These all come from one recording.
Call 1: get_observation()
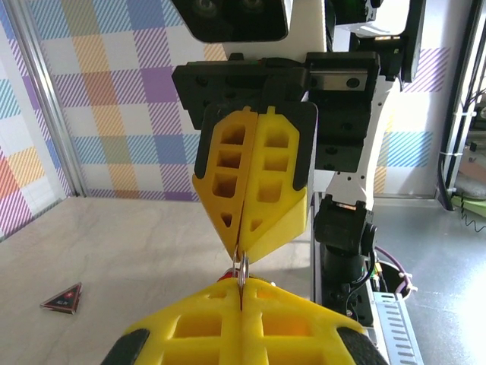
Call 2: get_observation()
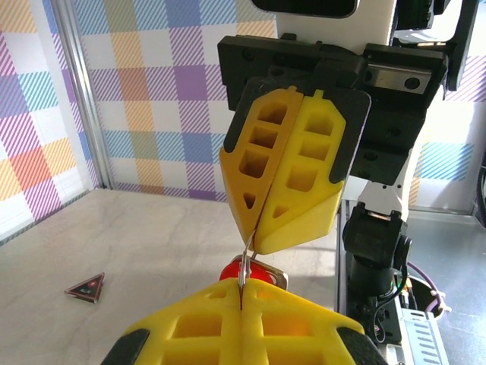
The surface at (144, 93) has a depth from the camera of 32.6in.
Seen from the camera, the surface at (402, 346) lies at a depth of 15.6in.
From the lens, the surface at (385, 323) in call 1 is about 16.6in away.
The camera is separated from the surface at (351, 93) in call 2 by 4.6in.
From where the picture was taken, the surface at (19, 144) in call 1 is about 30.4in away.
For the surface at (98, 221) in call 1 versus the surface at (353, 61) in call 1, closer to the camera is the surface at (353, 61) in call 1.
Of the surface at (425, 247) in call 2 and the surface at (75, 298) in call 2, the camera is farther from the surface at (425, 247) in call 2.
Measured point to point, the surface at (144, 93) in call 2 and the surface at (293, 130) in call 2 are 31.5in apart.
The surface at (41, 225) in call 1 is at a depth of 29.6in.
